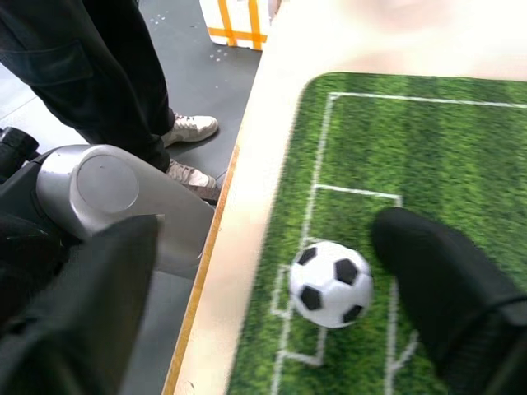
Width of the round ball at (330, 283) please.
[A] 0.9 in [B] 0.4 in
A

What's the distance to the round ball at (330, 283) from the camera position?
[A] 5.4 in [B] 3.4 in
B

